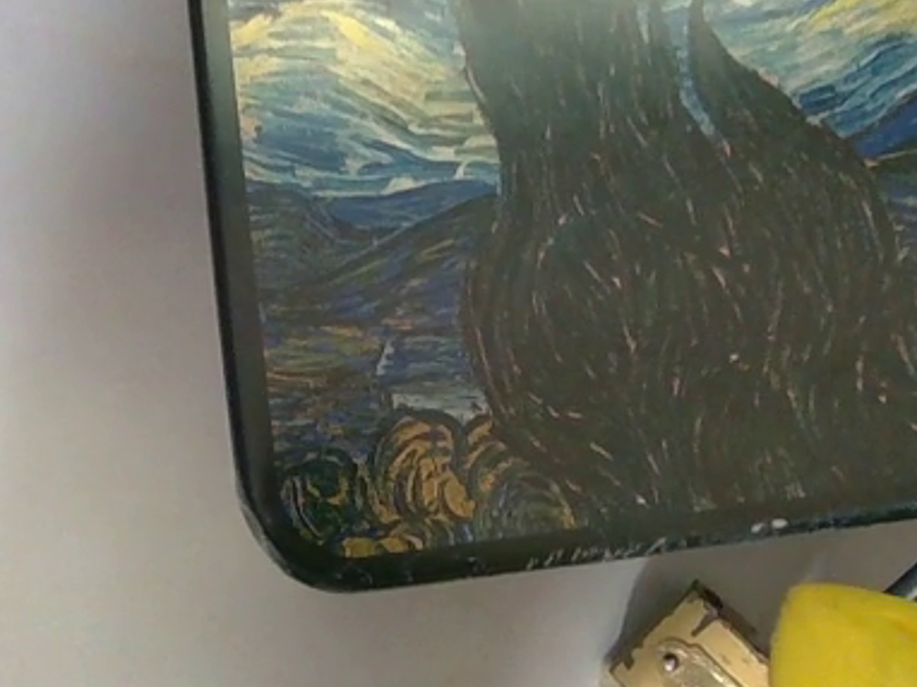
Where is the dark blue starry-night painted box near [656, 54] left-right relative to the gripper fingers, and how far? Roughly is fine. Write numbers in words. Right: forty-nine millimetres.
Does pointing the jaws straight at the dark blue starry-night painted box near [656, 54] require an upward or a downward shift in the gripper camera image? Up.
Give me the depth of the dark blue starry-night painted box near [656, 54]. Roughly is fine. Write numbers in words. One hundred fifty-two millimetres.
